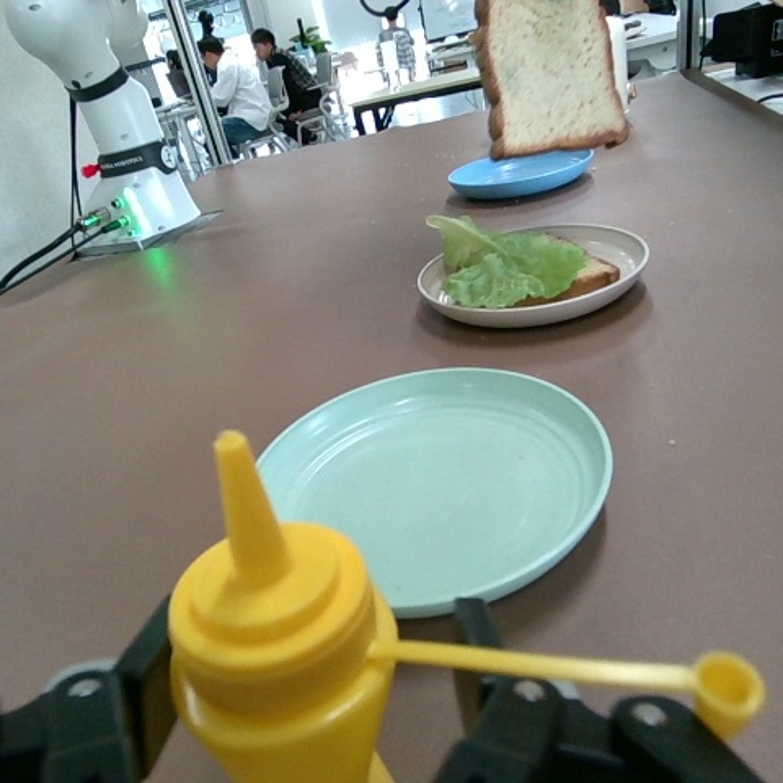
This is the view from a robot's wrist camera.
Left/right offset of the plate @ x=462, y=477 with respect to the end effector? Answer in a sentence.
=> Compared with the fingertips, the plate @ x=462, y=477 sits off to the side by 6.4 cm right.
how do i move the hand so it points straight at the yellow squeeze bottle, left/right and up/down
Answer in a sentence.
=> Pointing the fingers straight at the yellow squeeze bottle calls for a shift of 0.6 cm left and 2.6 cm up.
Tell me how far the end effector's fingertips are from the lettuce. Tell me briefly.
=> Straight-line range from the fingertips to the lettuce: 40.5 cm.
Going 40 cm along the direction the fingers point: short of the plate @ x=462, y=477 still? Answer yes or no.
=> no
